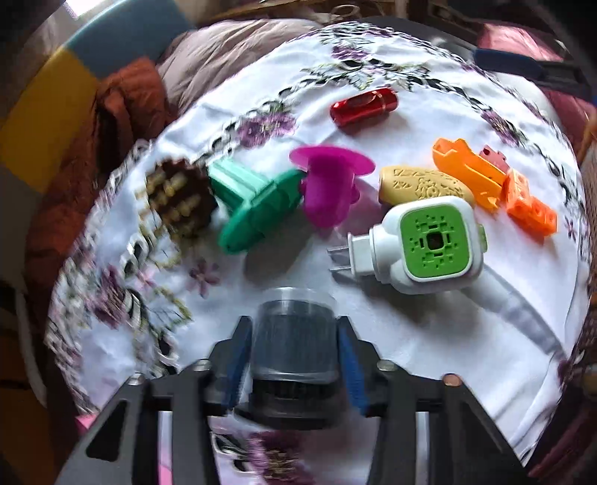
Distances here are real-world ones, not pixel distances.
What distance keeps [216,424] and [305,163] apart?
0.183 m

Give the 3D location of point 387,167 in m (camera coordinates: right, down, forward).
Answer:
(0.063, -0.063, 0.137)

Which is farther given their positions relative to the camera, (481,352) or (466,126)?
(466,126)

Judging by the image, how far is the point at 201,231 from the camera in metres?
0.167

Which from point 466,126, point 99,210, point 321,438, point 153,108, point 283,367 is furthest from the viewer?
point 153,108

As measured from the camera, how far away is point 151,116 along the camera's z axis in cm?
31.8

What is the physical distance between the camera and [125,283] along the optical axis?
0.170 metres

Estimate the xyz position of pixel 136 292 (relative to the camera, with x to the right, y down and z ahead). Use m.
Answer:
(-0.136, 0.028, 0.164)

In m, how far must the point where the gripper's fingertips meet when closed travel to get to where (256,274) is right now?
0.040

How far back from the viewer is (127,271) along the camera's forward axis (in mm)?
173

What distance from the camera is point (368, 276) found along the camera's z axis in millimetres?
137

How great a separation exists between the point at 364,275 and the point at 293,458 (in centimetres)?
12.8

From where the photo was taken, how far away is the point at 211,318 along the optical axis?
14.4cm

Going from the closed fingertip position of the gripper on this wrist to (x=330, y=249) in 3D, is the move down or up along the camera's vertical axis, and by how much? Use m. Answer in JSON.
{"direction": "up", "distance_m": 0.042}

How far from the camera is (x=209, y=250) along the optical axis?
0.527 feet

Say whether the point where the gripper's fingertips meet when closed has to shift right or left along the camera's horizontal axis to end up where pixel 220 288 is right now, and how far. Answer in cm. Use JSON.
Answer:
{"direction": "left", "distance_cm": 4.9}

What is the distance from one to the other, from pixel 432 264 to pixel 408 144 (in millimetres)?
127

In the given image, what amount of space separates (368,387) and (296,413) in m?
0.032

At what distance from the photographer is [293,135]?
0.182 m

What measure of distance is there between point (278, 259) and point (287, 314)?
5.8 cm

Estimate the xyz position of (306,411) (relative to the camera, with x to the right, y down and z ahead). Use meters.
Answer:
(0.005, 0.061, 0.079)

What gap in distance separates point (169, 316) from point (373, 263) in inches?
5.66

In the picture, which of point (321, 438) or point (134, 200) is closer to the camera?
point (321, 438)

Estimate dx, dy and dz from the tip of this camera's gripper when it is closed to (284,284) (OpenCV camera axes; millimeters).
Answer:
(-6, -20, 14)

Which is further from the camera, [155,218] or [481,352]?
[155,218]

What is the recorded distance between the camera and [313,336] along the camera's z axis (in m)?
0.095

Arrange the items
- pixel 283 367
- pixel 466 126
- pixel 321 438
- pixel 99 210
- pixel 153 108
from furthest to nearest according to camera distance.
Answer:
pixel 153 108, pixel 99 210, pixel 466 126, pixel 321 438, pixel 283 367
